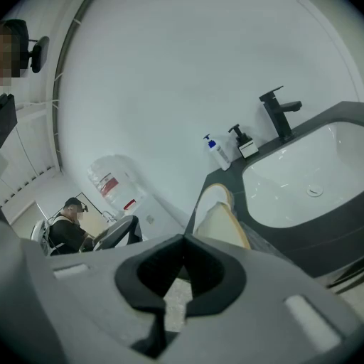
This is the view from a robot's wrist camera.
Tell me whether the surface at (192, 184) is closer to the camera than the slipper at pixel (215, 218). nope
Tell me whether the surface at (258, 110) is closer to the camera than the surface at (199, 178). yep
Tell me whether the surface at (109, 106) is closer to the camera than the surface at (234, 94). nope
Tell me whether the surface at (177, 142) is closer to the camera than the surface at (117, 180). yep
